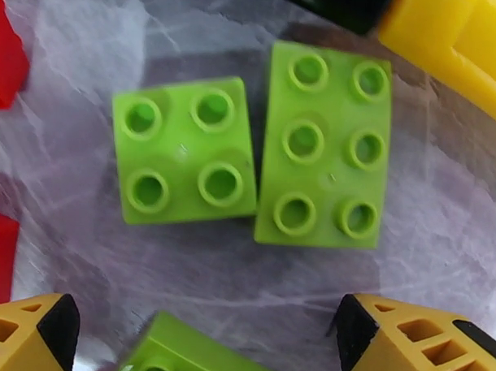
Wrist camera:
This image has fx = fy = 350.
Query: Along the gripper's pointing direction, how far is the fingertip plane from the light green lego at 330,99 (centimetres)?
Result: 1.5
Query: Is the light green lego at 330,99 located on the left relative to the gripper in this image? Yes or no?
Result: No.
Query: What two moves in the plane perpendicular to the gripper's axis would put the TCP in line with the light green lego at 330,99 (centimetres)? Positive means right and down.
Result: (2.7, -6.0)
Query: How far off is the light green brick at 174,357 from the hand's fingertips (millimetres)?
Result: 18
